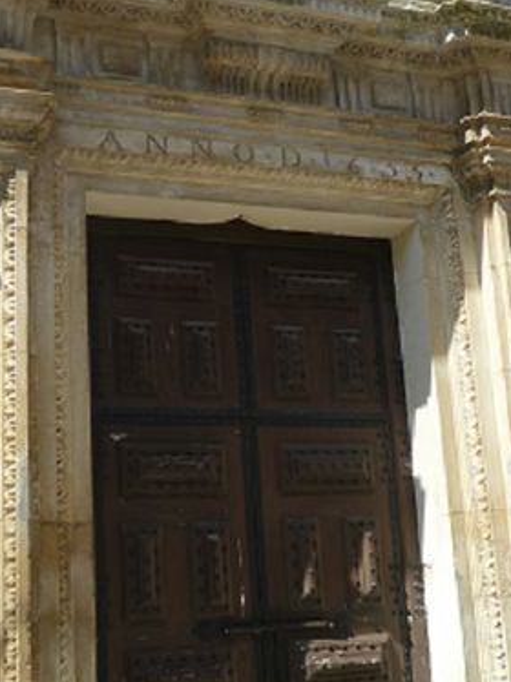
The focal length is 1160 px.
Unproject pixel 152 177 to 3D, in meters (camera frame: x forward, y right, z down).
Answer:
(4.61, -0.41, -0.66)

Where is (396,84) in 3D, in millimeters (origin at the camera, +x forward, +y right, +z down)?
(5127, 631, -1145)

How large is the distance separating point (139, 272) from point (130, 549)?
114 centimetres

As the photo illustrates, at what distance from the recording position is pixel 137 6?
15.0ft

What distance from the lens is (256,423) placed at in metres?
4.87

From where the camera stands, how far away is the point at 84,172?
447 cm

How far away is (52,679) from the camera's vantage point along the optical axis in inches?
156

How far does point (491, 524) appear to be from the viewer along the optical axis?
4.87 metres

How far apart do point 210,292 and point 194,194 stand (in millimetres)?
471

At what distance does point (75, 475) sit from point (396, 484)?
1582 mm

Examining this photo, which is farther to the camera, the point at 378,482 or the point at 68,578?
the point at 378,482

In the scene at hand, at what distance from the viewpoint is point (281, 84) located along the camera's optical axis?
4.88m

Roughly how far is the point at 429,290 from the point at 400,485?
2.83 ft

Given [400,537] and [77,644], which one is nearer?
[77,644]

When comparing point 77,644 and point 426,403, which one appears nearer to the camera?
point 77,644

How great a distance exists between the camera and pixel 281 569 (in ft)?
15.7

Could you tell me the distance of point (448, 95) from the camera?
5.22 m

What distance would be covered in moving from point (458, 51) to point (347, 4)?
60cm

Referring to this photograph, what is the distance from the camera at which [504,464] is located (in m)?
4.87

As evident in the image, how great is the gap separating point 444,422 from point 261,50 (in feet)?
5.74

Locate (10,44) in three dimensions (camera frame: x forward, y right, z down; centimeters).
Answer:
(429, -93, -112)
